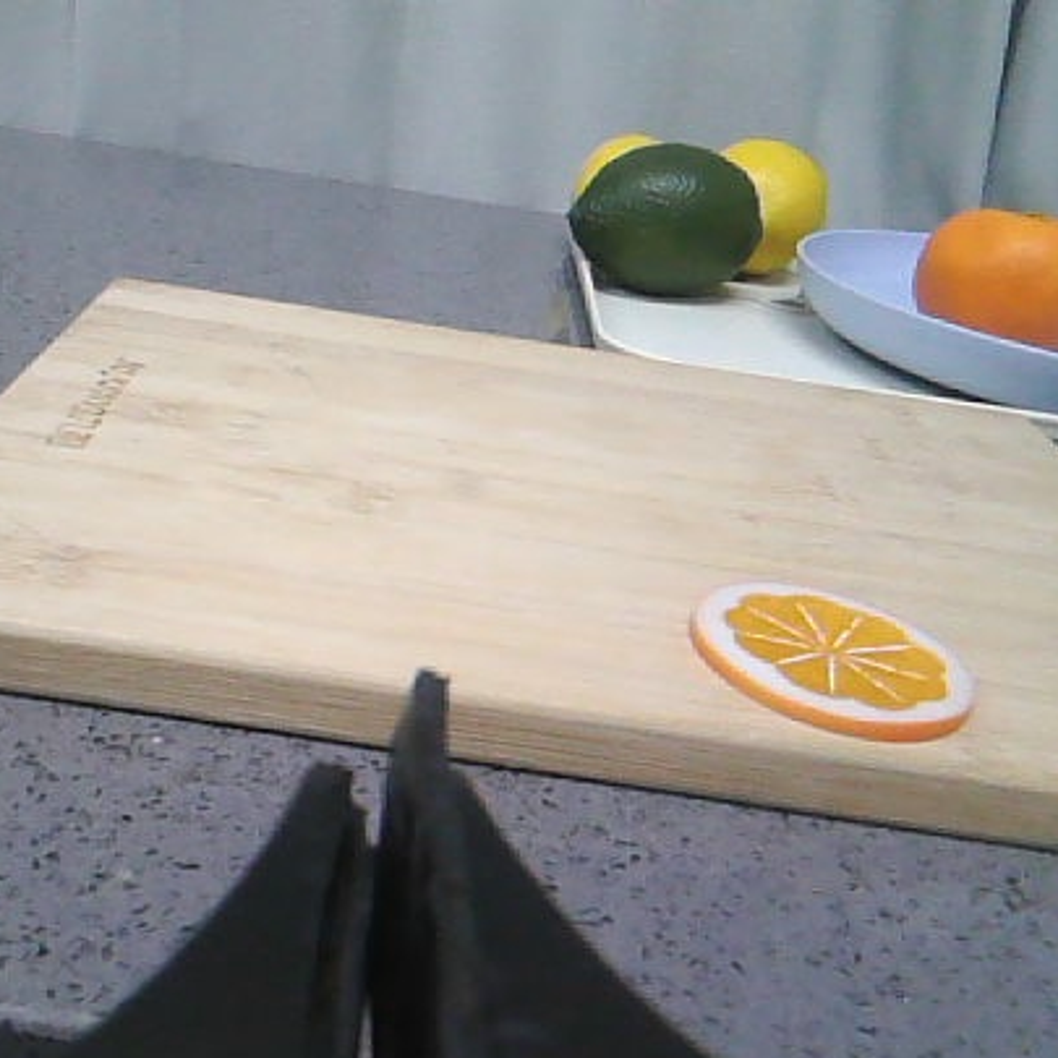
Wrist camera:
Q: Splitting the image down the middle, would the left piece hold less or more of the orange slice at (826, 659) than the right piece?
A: Less
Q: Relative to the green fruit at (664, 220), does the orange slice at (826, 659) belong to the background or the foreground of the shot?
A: The foreground
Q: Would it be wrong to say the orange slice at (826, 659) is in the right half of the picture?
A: No
